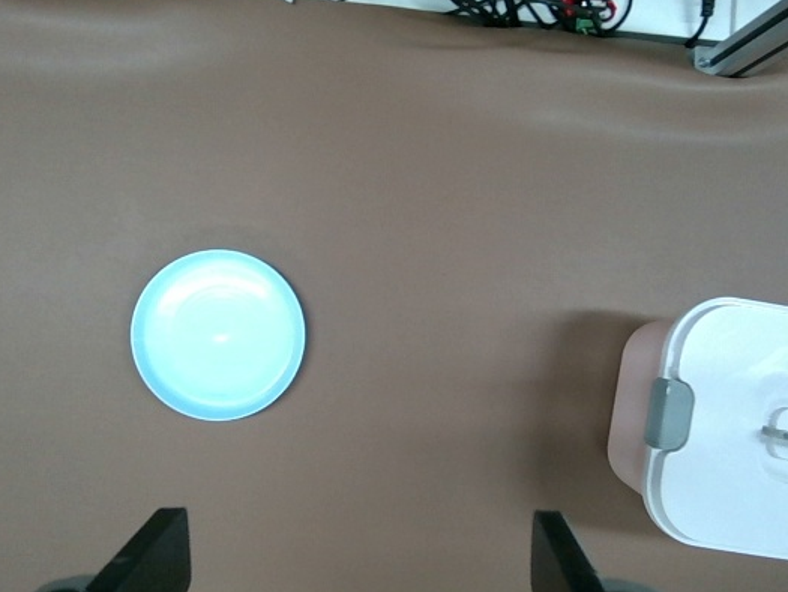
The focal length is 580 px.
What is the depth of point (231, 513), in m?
0.650
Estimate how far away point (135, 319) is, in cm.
62.6
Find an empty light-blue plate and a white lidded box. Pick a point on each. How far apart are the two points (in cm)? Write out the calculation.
Empty light-blue plate: pixel (218, 334), depth ≈ 64.4 cm
White lidded box: pixel (751, 409), depth ≈ 54.2 cm
Offset across the image ≈ 53.5 cm
Depth offset = 64.4 - 54.2 = 10.2 cm
Straight-line distance = √(offset across the image² + depth offset²) = √(53.5² + 10.2²) = 54.5 cm
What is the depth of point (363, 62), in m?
0.661
